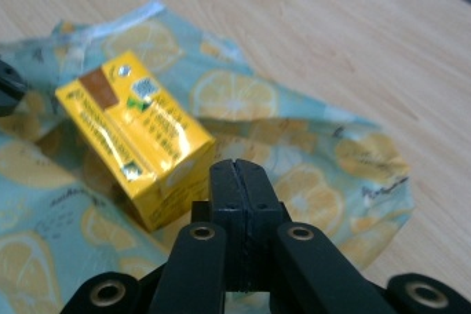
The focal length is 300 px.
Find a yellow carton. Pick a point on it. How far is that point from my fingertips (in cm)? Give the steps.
Where the fingertips would meet: pixel (232, 182), depth: about 11.2 cm
Yellow carton: pixel (153, 146), depth: about 11.7 cm
Ahead = object depth - fingertip depth = 11.7 - 11.2 = 0.5 cm
Right of the fingertips: about -3.0 cm
Down from the fingertips: about -1.4 cm
Total distance = sqrt(ahead^2 + right^2 + down^2) = sqrt(0.5^2 + (-3.0)^2 + (-1.4)^2) = 3.3 cm
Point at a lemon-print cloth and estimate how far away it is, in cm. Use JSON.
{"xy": [17, 181], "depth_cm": 11.2}
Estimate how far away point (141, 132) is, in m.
0.120
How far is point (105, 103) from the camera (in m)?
0.125
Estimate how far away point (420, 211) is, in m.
0.223
